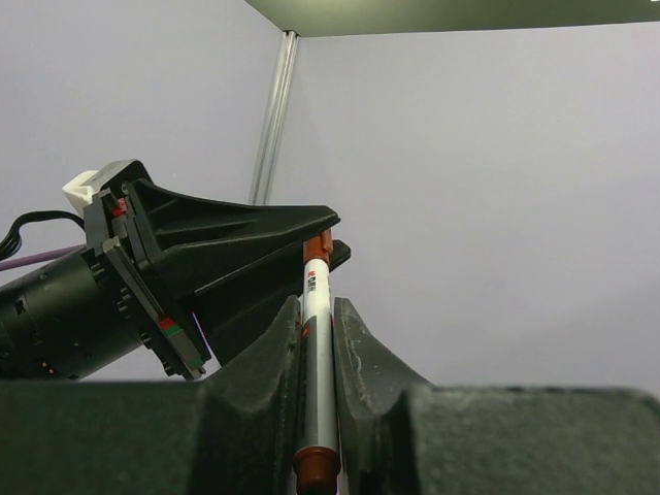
How far is the spot at <600, 103> from where the picture was taken?
[A] 67.7 cm
[B] 134.1 cm
A
Let me know the depth of the spot at <307, 144>.
[A] 90.6 cm
[B] 141.7 cm
A
Depth to the spot at <518, 364>, please.
[A] 69.2 cm
[B] 152.1 cm
[C] 334.1 cm
A
Could you estimate how far the spot at <492, 166> is from the camera?
[A] 73.9 cm
[B] 44.8 cm
A
